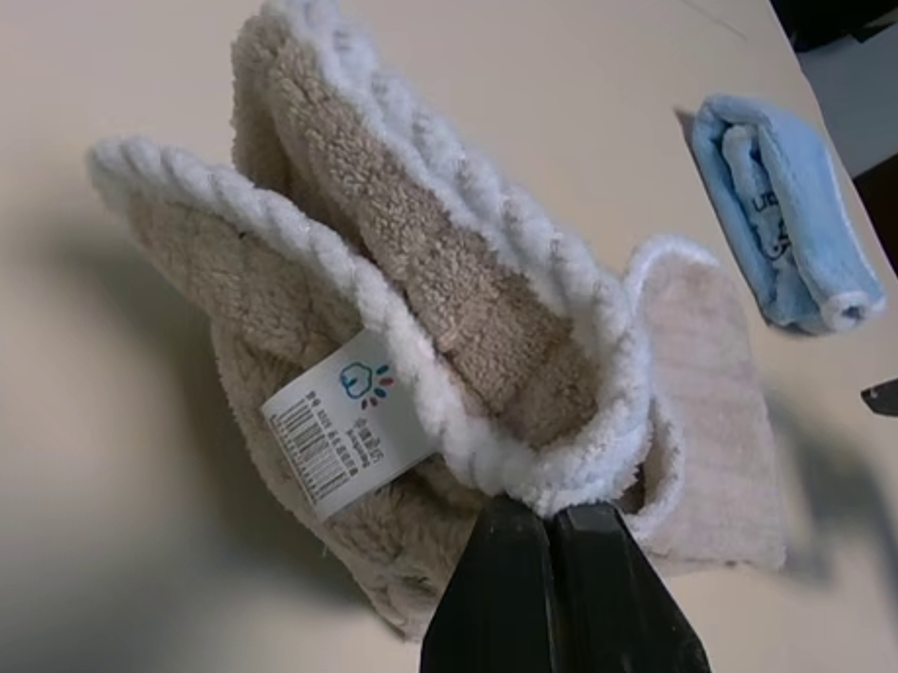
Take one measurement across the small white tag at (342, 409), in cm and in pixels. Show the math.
Actual size ~ 2.4 cm
Opposite edges: (317, 365), (385, 484)
Apparent size = sqrt((385 - 317)**2 + (484 - 365)**2) = 137 px
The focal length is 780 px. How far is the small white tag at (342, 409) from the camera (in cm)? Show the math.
Distance = focal length * actual size / apparent size = 780 * 2.4 / 137 = 13.7 cm
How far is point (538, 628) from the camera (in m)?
0.08
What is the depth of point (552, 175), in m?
0.38
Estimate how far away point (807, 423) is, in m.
0.47
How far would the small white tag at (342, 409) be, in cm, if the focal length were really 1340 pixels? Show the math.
Distance = focal length * actual size / apparent size = 1340 * 2.4 / 137 = 23.5 cm
